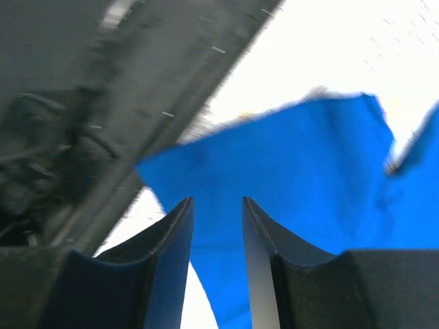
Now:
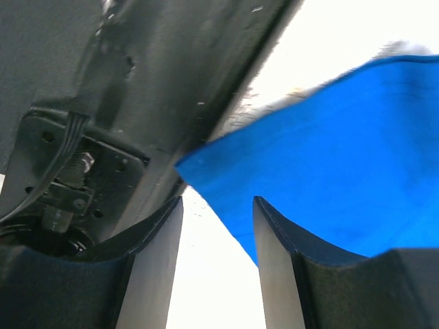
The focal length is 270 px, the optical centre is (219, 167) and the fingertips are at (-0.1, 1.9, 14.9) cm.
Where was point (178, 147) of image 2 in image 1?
[143, 149]
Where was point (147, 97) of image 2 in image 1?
[124, 102]
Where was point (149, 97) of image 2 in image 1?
[125, 102]
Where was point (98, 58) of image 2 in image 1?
[90, 64]
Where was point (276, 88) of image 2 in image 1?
[230, 109]
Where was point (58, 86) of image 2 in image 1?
[53, 80]
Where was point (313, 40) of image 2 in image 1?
[259, 76]
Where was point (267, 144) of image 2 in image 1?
[220, 157]
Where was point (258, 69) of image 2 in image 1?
[215, 92]
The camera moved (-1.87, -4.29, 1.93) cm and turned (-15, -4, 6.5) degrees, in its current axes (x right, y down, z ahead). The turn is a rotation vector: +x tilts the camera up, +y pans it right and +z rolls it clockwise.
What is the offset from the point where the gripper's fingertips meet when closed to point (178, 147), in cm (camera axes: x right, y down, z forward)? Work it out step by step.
Match in image 1: (143, 149)
Lens distortion: small
Without the rotation = (143, 149) rotated by (15, 4, -6.5) degrees = (154, 84)
Disparity in y = 84 - 147 = -63 px
Pixels from centre = 84 - 167 = -83 px
Depth = (focal length * move down - pixels from centre * move ahead) / disparity = (270 * (-4.29) - (-83) * 1.93) / (-63) = (-1158.3 - (-160.19)) / (-63) = -998.11 / (-63) = 15.8 cm
Right of the camera = (x - centre x) * depth / focal length = (178 - 219) * 15.8 / 270 = -2.4 cm
Down from the camera = (y - centre y) * depth / focal length = (147 - 167) * 15.8 / 270 = -1.2 cm
From the fingertips = (right, down, depth) - fingertips = (-2.4, -1.2, 15.8) - (-0.1, 1.9, 14.9) = (-2.3, -3.1, 0.9) cm
If I closed now, would that point be between the fingertips? no
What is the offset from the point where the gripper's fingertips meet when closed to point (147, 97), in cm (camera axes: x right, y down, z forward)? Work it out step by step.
Match in image 1: (124, 102)
Lens distortion: small
Without the rotation = (124, 102) rotated by (15, 4, -6.5) degrees = (125, 35)
Disparity in y = 35 - 97 = -62 px
Pixels from centre = 35 - 167 = -132 px
Depth = (focal length * move down - pixels from centre * move ahead) / disparity = (270 * (-4.29) - (-132) * 1.93) / (-62) = (-1158.3 - (-254.76)) / (-62) = -903.54 / (-62) = 14.6 cm
Right of the camera = (x - centre x) * depth / focal length = (147 - 219) * 14.6 / 270 = -3.9 cm
Down from the camera = (y - centre y) * depth / focal length = (97 - 167) * 14.6 / 270 = -3.8 cm
From the fingertips = (right, down, depth) - fingertips = (-3.9, -3.8, 14.6) - (-0.1, 1.9, 14.9) = (-3.8, -5.7, -0.3) cm
If I closed now, would that point be between the fingertips? no
